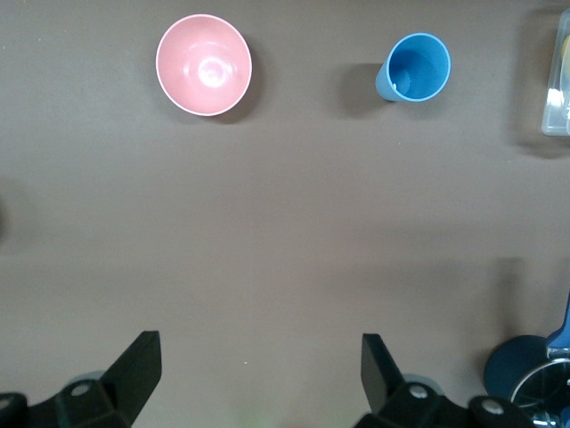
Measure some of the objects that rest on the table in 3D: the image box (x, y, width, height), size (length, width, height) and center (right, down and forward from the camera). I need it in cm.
blue cup: [376, 33, 75, 70], [8.9, 8.1, 10.1], [17.2, -20.3, 49.6] cm
pink bowl: [156, 14, 96, 102], [13.5, 13.3, 4.4], [-11.9, -22.0, 52.1] cm

